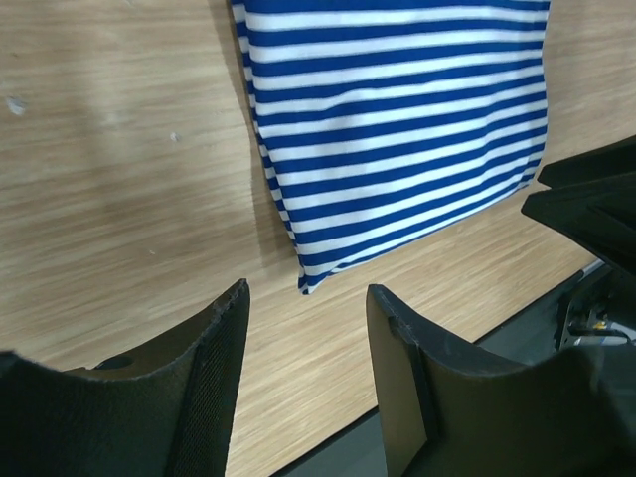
**Is the cloth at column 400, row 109 to the gripper's left or to its right? Answer in JSON.**
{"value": "right"}

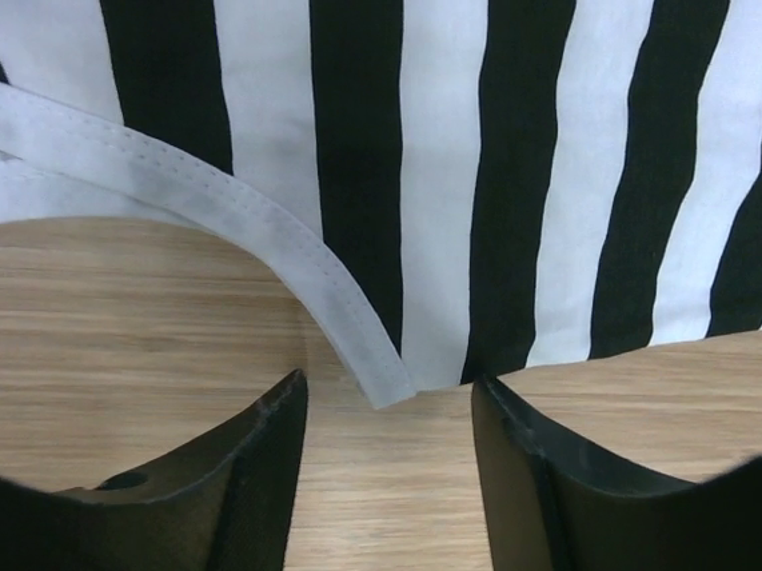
**Is the striped cloth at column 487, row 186 to the gripper's left or to its right? Answer in JSON.**
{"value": "right"}

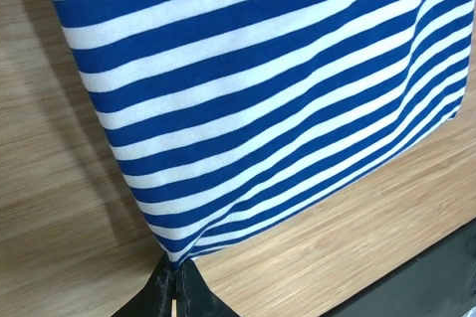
**Is the cloth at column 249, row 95 to the gripper's left or to its right? Answer in JSON.**
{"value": "right"}

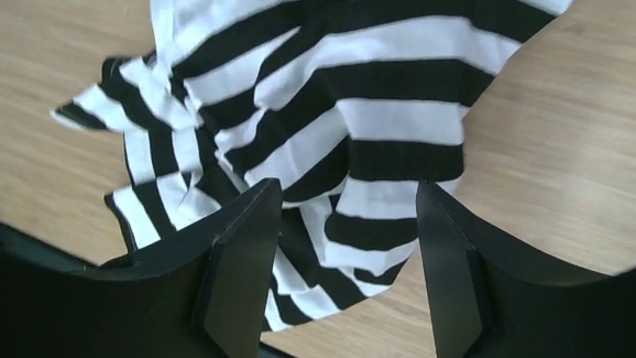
**Is the cloth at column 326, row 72 to the gripper's left or to its right? Answer in JSON.**
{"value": "left"}

